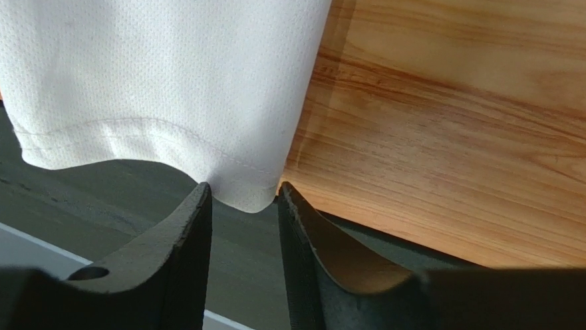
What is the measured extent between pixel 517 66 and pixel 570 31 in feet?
0.04

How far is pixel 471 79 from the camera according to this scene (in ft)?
0.36

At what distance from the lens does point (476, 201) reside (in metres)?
0.14

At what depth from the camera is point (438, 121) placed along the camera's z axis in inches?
4.80

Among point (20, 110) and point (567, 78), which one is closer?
point (567, 78)

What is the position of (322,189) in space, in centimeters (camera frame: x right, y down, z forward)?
(1.0, 0.9, 15.7)

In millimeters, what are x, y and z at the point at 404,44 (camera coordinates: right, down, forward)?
(27, -30, 108)

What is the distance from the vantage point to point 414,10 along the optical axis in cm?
10.1

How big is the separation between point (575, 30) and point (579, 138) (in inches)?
1.18

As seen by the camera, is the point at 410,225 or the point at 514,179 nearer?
the point at 514,179

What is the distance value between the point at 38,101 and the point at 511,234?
16.0 cm

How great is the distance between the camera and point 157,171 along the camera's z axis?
0.584 ft

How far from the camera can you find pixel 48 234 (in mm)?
258

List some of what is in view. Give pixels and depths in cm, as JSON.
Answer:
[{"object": "cloth", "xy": [149, 26], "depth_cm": 11.9}]

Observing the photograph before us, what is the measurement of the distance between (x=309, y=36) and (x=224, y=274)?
5.80 inches

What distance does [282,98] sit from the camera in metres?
0.12

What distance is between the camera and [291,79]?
0.385 ft

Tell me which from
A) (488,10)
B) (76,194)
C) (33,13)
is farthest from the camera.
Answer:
(76,194)
